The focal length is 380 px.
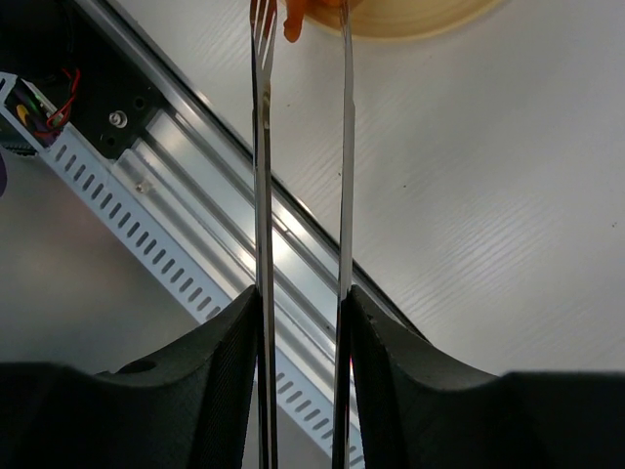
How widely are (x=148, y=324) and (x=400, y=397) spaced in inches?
13.09

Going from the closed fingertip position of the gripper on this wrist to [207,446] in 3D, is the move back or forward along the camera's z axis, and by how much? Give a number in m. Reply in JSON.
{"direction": "back", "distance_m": 0.081}

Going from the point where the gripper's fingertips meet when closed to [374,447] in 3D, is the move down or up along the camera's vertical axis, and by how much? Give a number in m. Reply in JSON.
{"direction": "down", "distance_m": 0.026}

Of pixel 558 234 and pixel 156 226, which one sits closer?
pixel 558 234

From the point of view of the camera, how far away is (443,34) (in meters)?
0.240

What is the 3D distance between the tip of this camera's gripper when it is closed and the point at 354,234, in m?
0.140

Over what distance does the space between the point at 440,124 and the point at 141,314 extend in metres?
0.295

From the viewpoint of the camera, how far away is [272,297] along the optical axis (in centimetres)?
30.9

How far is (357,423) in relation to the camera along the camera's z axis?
314 mm

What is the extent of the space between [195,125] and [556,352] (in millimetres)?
312

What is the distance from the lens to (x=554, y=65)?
9.11 inches

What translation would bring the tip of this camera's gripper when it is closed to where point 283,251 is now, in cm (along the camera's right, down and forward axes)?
(-1.9, -1.0, 14.8)

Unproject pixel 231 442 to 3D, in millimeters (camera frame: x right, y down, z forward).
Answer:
(-19, 47, 88)

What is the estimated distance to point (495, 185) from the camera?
0.254 m

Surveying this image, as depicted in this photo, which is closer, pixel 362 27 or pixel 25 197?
pixel 362 27

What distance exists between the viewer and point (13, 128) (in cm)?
32.4

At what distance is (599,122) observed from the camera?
23.3cm

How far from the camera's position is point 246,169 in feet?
0.947

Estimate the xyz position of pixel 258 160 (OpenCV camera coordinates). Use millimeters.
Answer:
(-40, -57, 285)

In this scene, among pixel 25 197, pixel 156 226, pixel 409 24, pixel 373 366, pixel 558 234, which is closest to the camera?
pixel 373 366

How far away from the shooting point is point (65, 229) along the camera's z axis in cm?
33.7

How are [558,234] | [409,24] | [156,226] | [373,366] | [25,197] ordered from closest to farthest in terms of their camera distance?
[373,366], [409,24], [558,234], [156,226], [25,197]

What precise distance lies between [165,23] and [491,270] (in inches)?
11.57

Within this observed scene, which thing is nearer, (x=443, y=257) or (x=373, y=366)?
(x=373, y=366)

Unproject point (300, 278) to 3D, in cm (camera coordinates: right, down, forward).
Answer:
(-0.9, 3.2, 30.0)

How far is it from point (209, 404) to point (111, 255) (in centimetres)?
30.9
